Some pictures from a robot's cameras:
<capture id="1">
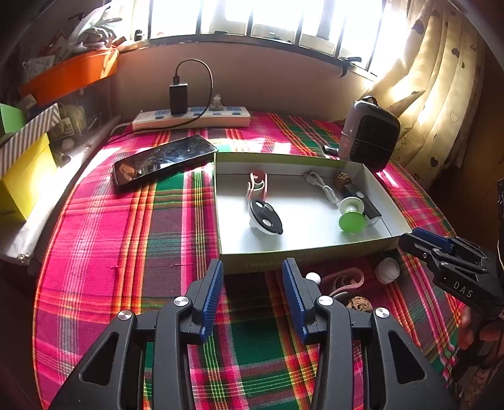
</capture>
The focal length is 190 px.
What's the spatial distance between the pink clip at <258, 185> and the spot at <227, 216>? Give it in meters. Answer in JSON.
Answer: {"result_m": 0.06}
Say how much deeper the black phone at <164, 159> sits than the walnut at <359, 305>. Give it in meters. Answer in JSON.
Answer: {"result_m": 0.12}
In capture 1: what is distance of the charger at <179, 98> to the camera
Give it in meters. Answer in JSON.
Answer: {"result_m": 0.33}
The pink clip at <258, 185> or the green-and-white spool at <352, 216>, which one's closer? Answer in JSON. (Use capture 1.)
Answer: {"result": "green-and-white spool"}
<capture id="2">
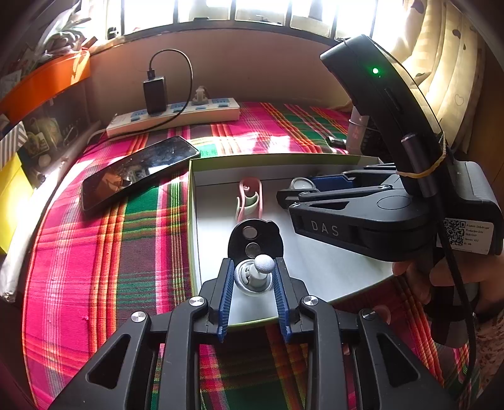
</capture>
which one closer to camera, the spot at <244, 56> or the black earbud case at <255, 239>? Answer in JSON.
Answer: {"result": "black earbud case at <255, 239>"}
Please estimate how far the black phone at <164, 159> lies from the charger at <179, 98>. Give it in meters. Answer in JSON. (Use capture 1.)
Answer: {"result_m": 0.18}
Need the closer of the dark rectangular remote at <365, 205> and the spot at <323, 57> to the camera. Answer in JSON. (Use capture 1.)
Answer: {"result": "dark rectangular remote at <365, 205>"}
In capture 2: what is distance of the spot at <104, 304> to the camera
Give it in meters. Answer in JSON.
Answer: {"result_m": 0.11}
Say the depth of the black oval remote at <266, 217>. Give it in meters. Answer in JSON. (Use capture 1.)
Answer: {"result_m": 0.19}
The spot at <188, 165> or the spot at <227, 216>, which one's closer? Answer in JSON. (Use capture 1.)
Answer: {"result": "spot at <227, 216>"}
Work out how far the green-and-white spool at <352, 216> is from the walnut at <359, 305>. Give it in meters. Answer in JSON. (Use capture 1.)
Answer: {"result_m": 0.10}
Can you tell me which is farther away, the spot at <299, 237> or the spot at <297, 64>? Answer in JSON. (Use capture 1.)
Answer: {"result": "spot at <297, 64>"}
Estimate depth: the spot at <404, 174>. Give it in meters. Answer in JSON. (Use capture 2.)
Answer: {"result_m": 0.06}
